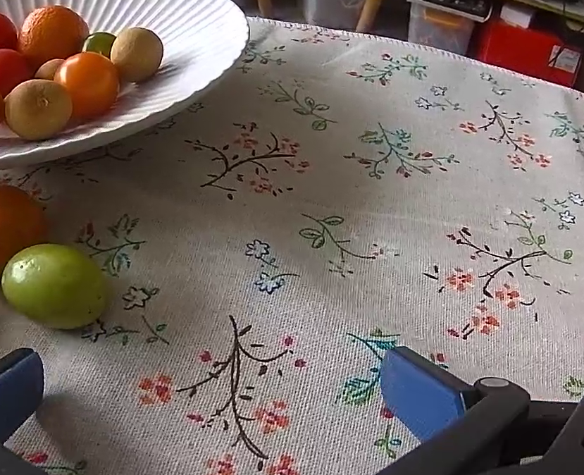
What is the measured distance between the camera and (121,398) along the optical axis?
13.9cm

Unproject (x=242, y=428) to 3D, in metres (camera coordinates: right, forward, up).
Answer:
(-0.013, 0.140, -0.053)

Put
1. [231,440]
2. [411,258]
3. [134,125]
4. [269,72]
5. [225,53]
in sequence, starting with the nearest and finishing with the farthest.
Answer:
[231,440], [134,125], [411,258], [225,53], [269,72]

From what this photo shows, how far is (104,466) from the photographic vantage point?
0.408 ft

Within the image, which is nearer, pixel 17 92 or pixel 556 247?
pixel 17 92

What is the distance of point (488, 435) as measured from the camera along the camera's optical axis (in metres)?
0.074

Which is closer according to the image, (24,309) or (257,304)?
(24,309)

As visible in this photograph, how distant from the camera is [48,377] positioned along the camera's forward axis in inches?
5.51

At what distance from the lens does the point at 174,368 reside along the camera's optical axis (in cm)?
14.9

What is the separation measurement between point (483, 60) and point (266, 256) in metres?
1.020

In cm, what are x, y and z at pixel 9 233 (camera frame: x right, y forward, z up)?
(-9.4, 15.8, 0.1)

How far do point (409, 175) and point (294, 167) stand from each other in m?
0.052

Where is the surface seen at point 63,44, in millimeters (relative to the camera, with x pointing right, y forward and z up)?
(-110, 227, 95)

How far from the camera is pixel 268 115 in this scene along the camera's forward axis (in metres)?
0.247

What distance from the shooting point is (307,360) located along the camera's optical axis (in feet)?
0.513

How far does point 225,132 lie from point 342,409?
137 mm

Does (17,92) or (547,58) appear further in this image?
(547,58)

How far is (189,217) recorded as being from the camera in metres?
0.191

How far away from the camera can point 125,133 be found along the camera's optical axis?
0.163 metres

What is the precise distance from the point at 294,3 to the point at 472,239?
1.087 metres

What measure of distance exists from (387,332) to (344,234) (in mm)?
47

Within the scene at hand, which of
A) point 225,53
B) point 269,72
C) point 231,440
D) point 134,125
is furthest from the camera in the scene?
point 269,72

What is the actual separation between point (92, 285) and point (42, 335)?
0.087 ft
